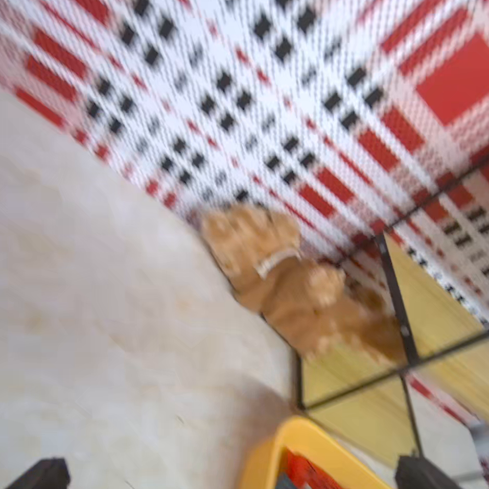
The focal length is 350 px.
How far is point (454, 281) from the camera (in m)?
0.575
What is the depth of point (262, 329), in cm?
50.0
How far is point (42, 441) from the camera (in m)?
0.268
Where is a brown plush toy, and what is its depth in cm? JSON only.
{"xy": [289, 288], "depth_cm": 41.9}
